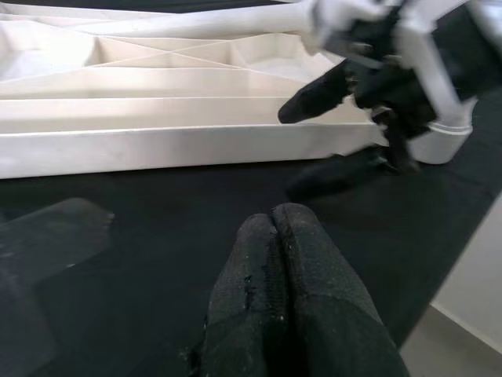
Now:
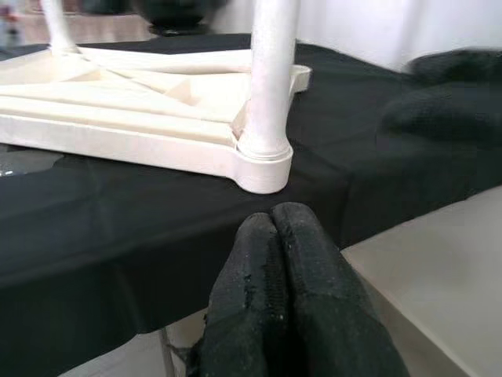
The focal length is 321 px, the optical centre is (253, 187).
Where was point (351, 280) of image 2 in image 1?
on the gripper
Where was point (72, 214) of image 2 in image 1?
hidden
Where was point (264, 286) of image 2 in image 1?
on the gripper
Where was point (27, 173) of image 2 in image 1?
[102, 235]
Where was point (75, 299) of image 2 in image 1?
out of view
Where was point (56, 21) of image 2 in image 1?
out of view
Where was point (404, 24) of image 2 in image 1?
out of view
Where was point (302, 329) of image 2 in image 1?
on the gripper
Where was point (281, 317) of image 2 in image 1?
on the gripper
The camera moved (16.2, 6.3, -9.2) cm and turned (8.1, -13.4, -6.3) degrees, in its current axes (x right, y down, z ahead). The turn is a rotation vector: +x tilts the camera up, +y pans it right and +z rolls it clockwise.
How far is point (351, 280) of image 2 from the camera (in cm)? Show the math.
Match in image 1: it moves with the camera, so can't triangulate
Depth by eye ≈ 6.4 cm
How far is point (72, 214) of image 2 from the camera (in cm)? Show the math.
Match in image 1: hidden, so can't triangulate
Depth by eye ≈ 25.7 cm
